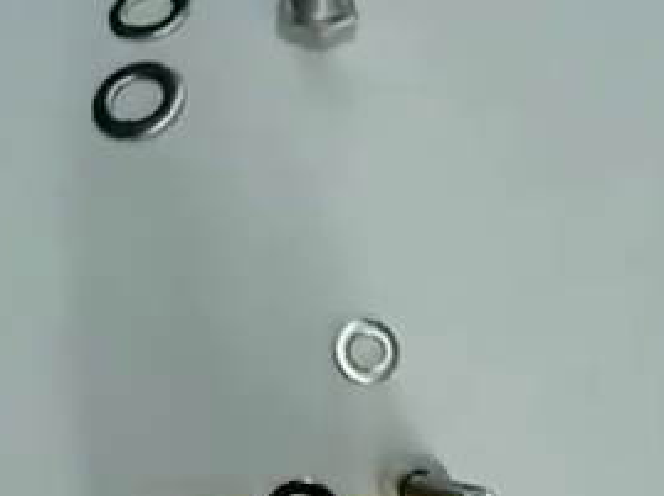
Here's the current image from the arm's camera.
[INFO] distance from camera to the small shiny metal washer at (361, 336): 6 inches
